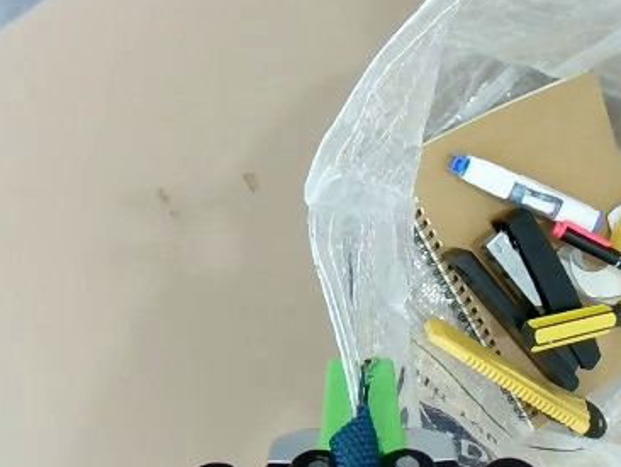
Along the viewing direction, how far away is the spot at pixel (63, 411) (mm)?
412
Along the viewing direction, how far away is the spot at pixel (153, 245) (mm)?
404
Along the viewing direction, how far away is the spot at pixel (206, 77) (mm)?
398
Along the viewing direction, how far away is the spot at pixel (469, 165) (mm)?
268
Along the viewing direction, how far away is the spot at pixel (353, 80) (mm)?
395
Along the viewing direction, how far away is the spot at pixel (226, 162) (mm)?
400
